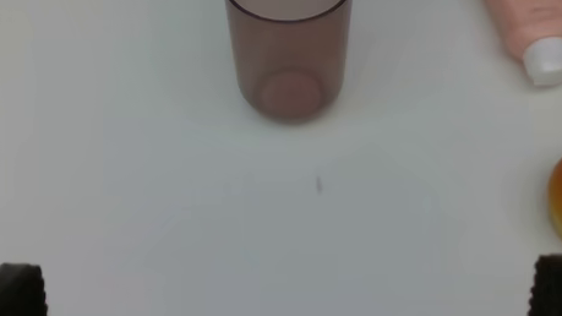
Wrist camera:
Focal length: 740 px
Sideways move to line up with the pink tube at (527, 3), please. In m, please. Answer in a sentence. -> The lateral shift required before the jaws line up with the pink tube at (527, 3) is 0.153 m right.
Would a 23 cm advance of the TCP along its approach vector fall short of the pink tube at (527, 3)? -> yep
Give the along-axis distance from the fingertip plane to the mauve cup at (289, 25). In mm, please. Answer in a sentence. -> The forward offset of the mauve cup at (289, 25) from the gripper's fingertips along the gripper's axis is 241 mm.
